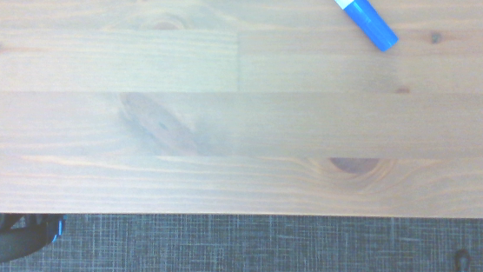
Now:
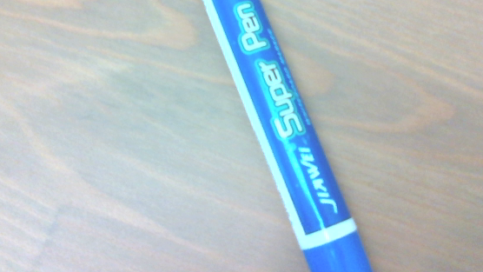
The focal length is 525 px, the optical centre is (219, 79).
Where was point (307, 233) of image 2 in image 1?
[340, 4]
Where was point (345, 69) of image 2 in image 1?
out of view
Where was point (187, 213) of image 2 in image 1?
[289, 17]
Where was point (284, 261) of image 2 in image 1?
[334, 20]
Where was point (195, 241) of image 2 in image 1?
[297, 26]
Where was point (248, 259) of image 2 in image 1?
[319, 25]
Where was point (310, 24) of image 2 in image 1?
out of view
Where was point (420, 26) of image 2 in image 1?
out of view
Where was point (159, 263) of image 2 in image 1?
[286, 39]
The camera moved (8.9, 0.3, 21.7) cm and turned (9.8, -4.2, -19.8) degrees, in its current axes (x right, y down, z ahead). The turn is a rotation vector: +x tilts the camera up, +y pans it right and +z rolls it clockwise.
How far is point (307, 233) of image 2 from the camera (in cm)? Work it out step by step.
In image 1: (340, 4)
Lens distortion: small
With the camera's turn undone = (340, 4) rotated by (-9.8, 4.2, 19.8) degrees = (383, 145)
Shift in y = 145 − 233 = -88 px
Pixels from centre = 145 − 79 = 66 px
Depth = (focal length × move down − pixels from centre × move ahead) ÷ shift = (525 × 0.3 − 66 × 21.7) ÷ (-88) = (157.5 − 1432.2) ÷ (-88) = -1274.7 ÷ (-88) = 14.5 cm
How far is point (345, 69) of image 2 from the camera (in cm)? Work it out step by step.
In image 1: out of view, so can't triangulate
Depth ≈ 17.0 cm
